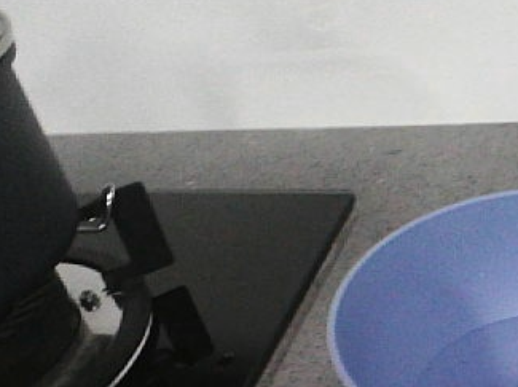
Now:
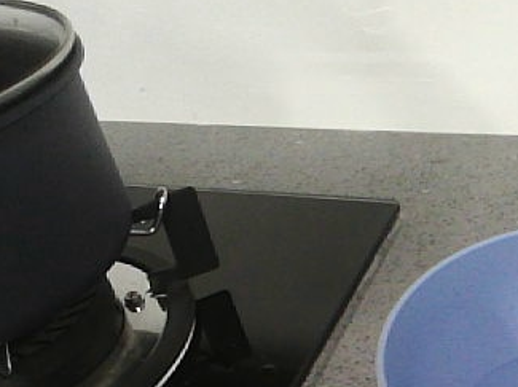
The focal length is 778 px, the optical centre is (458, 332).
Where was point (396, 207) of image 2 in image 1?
[351, 197]
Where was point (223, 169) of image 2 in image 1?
[177, 172]
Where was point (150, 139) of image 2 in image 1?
[102, 147]
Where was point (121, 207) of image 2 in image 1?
[68, 203]
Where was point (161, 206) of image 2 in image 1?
[109, 202]
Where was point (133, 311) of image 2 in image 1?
[88, 309]
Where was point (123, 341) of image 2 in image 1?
[79, 339]
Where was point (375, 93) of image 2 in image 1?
[326, 88]
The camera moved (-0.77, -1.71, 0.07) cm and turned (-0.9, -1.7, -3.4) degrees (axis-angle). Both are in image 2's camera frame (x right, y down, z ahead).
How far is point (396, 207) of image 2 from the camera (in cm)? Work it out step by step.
Same point in image 1: (351, 197)
Lens distortion: small
With the camera's turn undone = (351, 197) rotated by (0.9, 1.7, 3.4) degrees = (383, 179)
Parallax in y = 179 - 207 = -28 px
Pixels from centre = 179 - 332 = -153 px
Depth = (focal length · move down - pixels from centre · move ahead) / parallax = (778 · (-1.71) - (-153) · 0.07) / (-28) = (-1330.38 - (-10.71)) / (-28) = -1319.67 / (-28) = 47.1 cm
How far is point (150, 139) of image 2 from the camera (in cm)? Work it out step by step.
Same point in image 1: (102, 147)
Lens distortion: small
With the camera's turn undone = (102, 147) rotated by (0.9, 1.7, 3.4) degrees = (140, 117)
Parallax in y = 117 - 139 = -22 px
Pixels from centre = 117 - 332 = -215 px
Depth = (focal length · move down - pixels from centre · move ahead) / parallax = (778 · (-1.71) - (-215) · 0.07) / (-22) = (-1330.38 - (-15.05)) / (-22) = -1315.33 / (-22) = 59.8 cm
